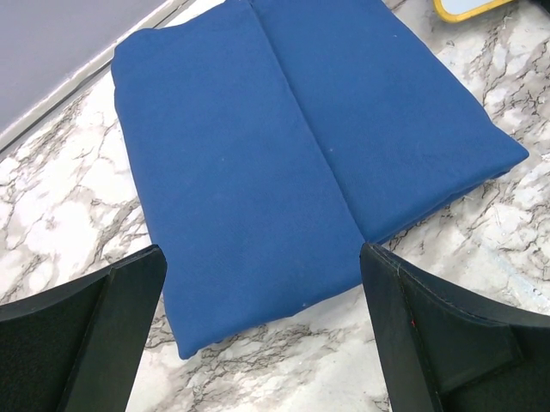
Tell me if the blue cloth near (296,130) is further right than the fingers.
yes
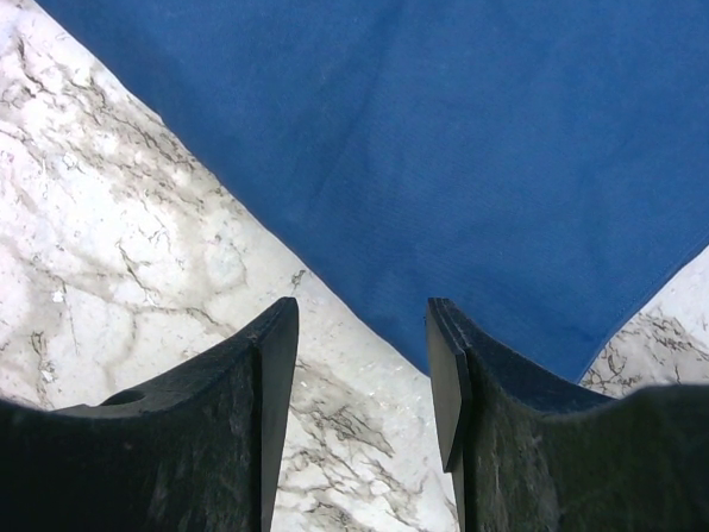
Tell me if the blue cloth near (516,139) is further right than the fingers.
yes
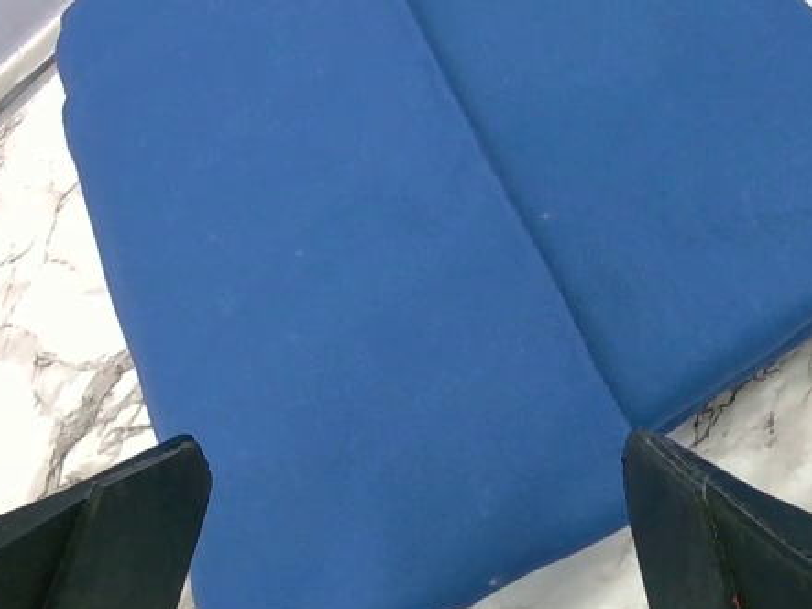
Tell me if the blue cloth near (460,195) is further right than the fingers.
yes
